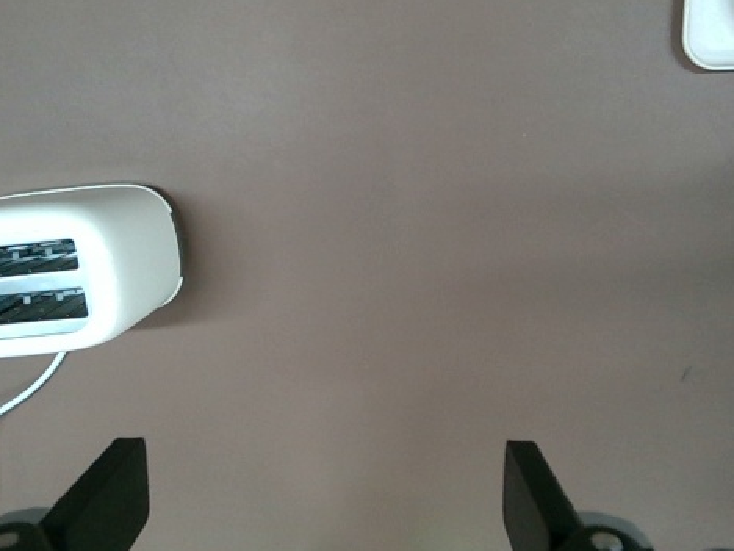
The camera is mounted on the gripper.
Prompt: Can you tell me which is farther away, the tray at (x=726, y=8) or the spot at pixel (x=172, y=399)?
Response: The spot at pixel (x=172, y=399).

Prompt: Using depth, how far is the tray at (x=726, y=8) from the spot at pixel (x=226, y=58), in millimeters?
Response: 495 mm.

Prompt: Compute the depth of the spot at pixel (x=226, y=58) in camera coordinates. In millimeters, please.
Response: 608 mm.

